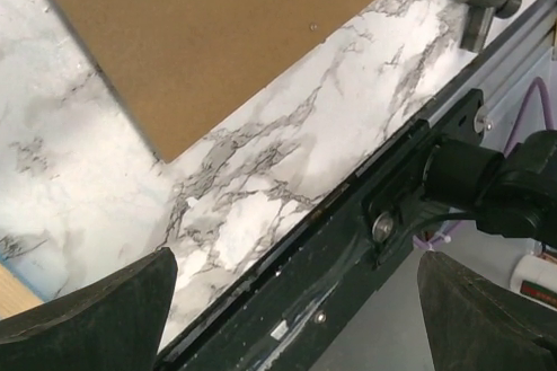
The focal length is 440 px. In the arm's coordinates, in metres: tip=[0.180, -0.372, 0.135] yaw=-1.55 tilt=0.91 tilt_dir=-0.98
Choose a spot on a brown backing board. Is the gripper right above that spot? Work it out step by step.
Brown backing board: pixel (193, 18)
Going straight down, the gripper lands at: (134, 178)
Error right in the picture: about 0.040 m
Error up in the picture: about 0.074 m
Picture right, in the arm's axes = (cos(yaw), sin(yaw)) = (cos(-1.55), sin(-1.55)) = (0.021, -1.000)
Picture up, in the arm's axes = (-sin(yaw), cos(yaw)) = (1.000, 0.021)
Move = error right * picture right + error up * picture up = 0.040 * (0.021, -1.000) + 0.074 * (1.000, 0.021) = (0.075, -0.038) m
Target = tip + move = (0.180, -0.372) + (0.075, -0.038) = (0.255, -0.410) m
Length of the move = sqrt(0.075^2 + (-0.038)^2) = 0.084 m
Lined up (within 0.02 m)? 0.084 >= 0.02, so no
